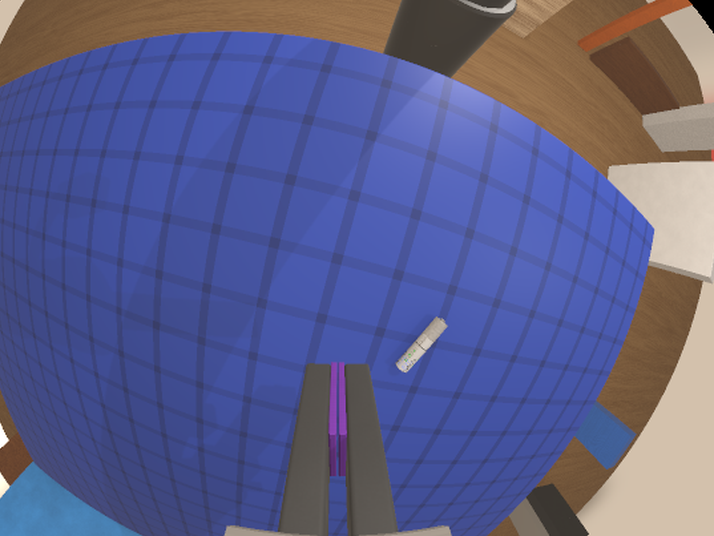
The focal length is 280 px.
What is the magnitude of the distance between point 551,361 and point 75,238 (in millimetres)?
442

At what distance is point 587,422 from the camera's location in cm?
113.6

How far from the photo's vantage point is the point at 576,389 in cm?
22.2

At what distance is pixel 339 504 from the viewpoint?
21.8 cm

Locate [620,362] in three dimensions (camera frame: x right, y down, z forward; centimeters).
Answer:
(217.0, 70.8, 146.2)

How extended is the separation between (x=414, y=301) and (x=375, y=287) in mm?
28

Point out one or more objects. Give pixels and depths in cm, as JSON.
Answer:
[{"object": "battery", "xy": [422, 345], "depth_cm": 18.0}]

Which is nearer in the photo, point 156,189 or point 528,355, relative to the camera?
point 156,189

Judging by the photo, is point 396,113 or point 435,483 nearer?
point 396,113

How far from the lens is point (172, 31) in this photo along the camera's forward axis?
84.0cm

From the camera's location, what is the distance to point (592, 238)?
0.192m

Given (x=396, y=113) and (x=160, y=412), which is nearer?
(x=396, y=113)

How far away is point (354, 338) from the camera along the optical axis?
0.185 meters

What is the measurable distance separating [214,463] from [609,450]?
1.937 meters

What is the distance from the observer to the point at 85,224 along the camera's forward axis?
5.89 inches

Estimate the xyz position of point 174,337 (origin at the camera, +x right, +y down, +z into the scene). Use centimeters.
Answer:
(-13.6, 5.0, 17.3)

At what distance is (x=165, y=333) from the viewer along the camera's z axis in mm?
172

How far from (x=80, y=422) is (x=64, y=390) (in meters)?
0.047
